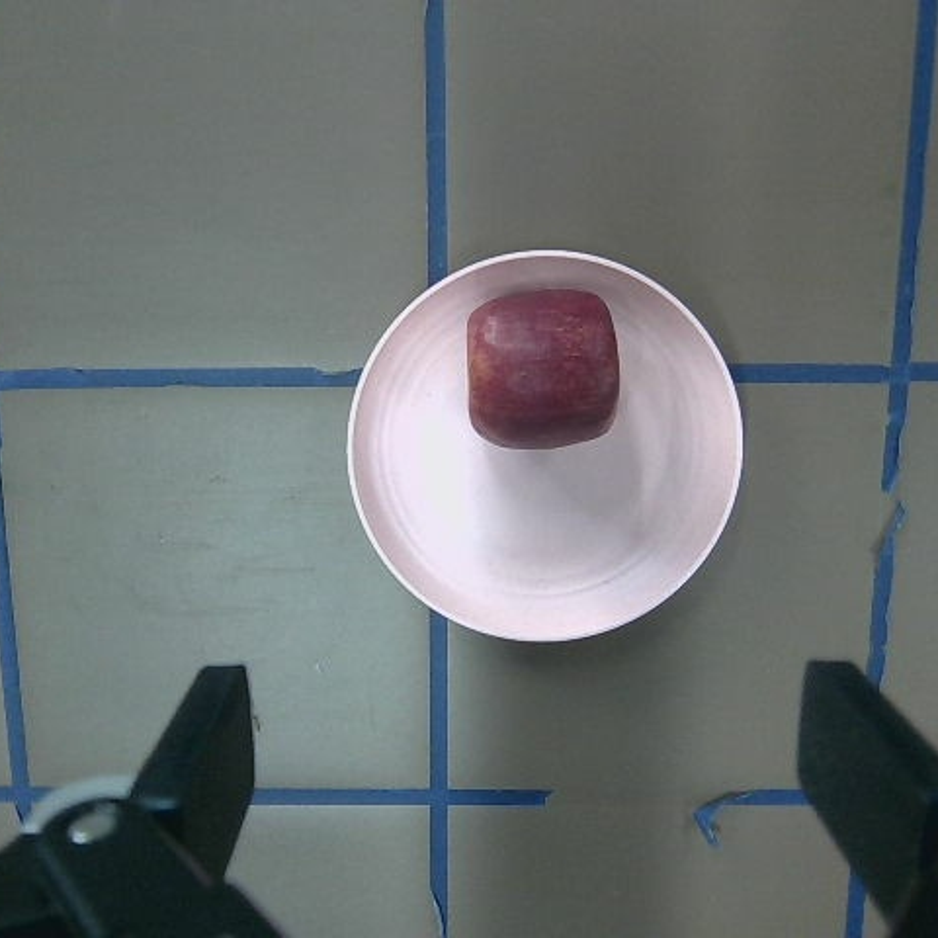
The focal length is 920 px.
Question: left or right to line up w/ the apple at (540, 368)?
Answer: right

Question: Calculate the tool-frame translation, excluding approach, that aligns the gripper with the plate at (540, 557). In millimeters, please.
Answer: right 25, down 77

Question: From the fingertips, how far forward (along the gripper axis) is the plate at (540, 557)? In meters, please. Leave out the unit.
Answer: 0.318

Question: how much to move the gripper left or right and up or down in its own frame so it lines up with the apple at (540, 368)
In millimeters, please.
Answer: right 19, up 31

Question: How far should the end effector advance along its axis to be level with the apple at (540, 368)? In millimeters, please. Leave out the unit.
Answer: 247

